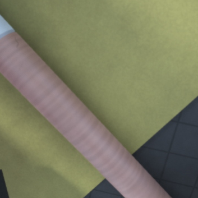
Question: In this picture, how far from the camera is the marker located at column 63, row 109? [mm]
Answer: Around 75 millimeters

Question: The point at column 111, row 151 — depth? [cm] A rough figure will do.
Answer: Around 8 centimeters

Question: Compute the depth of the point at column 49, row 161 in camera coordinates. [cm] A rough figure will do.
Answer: Around 10 centimeters

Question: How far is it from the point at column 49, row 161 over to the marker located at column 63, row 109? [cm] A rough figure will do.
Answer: Around 4 centimeters

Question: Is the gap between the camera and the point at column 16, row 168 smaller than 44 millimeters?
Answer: No

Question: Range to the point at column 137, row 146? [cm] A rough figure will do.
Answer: Around 9 centimeters

